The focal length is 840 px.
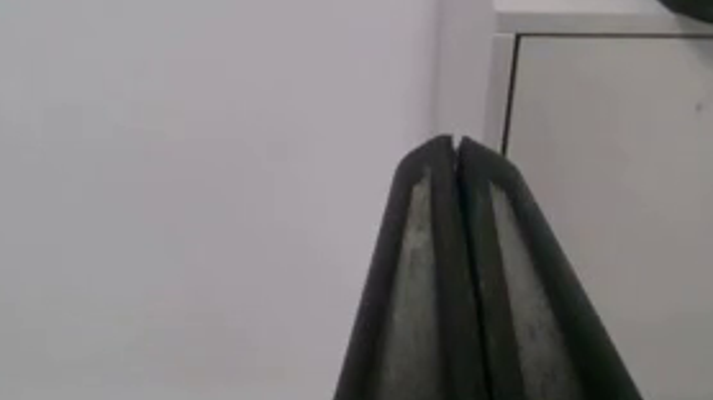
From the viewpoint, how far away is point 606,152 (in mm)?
344

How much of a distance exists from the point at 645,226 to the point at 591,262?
3.1cm

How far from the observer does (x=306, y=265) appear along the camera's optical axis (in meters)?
0.767

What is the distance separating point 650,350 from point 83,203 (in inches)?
19.18

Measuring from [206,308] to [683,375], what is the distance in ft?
1.573

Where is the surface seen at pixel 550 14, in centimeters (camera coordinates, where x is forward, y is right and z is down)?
(30.2, 7.0, -6.8)

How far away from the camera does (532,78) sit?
319mm

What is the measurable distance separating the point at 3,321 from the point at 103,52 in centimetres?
33.9

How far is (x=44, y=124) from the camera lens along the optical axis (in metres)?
0.666

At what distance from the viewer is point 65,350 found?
0.847 metres

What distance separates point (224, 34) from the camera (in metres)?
0.615

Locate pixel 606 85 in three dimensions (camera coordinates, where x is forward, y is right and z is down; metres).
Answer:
(0.323, 0.097, -0.044)

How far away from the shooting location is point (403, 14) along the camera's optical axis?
1.969ft

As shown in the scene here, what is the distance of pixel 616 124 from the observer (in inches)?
13.20

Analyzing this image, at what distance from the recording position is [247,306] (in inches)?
31.59

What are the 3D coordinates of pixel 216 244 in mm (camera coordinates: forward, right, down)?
(751, -125, 40)

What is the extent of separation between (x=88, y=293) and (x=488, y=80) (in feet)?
1.894

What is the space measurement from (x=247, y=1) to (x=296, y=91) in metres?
0.081
